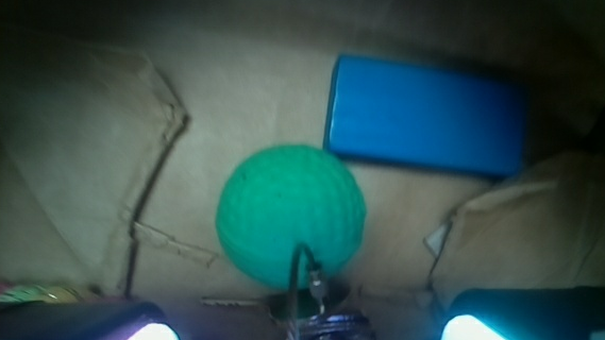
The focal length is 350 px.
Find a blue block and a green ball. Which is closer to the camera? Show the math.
Blue block: at (425, 115), depth ≈ 10.4 cm
Green ball: at (289, 213), depth ≈ 8.2 cm
Comparison: 8.2 < 10.4
Answer: green ball
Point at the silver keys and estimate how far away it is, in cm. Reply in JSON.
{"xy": [330, 329], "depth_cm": 9.0}
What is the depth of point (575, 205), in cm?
11.7
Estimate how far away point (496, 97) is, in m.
0.10
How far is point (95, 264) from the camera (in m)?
0.11
